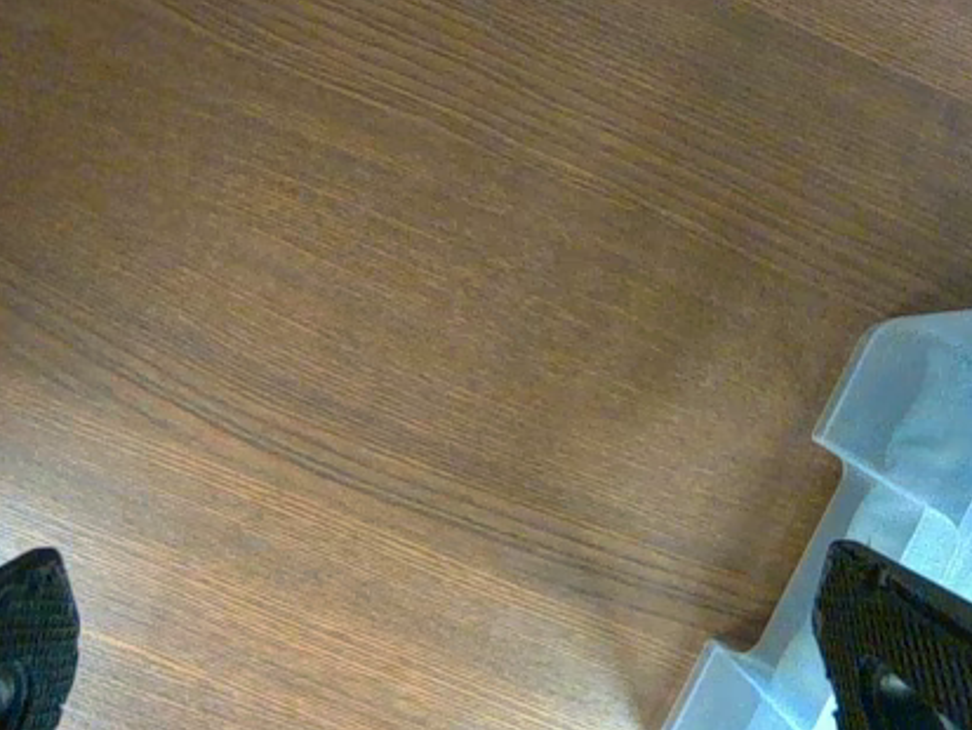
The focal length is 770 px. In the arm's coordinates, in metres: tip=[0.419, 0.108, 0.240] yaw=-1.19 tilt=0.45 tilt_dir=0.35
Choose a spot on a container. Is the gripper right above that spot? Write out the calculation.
Container: pixel (937, 488)
Where the gripper would land: (439, 387)
Offset right in the picture ~ 0.169 m
Offset up in the picture ~ -0.024 m
Picture right, in the arm's axes = (cos(yaw), sin(yaw)) = (cos(-1.19), sin(-1.19)) = (0.372, -0.928)
Picture up, in the arm's axes = (-sin(yaw), cos(yaw)) = (0.928, 0.372)
Move = offset right * picture right + offset up * picture up = 0.169 * (0.372, -0.928) + (-0.024) * (0.928, 0.372) = (0.041, -0.166) m
Target = tip + move = (0.419, 0.108) + (0.041, -0.166) = (0.460, -0.058) m
Length of the move = sqrt(0.041**2 + (-0.166)**2) = 0.171 m
Lined up (within 0.02 m)? 0.171 >= 0.02, so no
